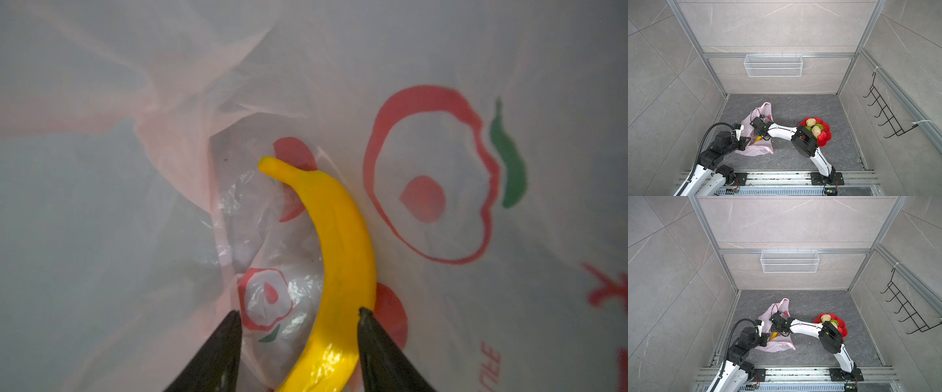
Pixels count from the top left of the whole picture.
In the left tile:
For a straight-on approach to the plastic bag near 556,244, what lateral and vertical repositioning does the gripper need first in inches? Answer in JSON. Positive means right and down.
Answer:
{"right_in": 4.7, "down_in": -0.9}
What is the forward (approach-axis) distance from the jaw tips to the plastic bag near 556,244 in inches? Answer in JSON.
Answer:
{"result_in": 0.7}
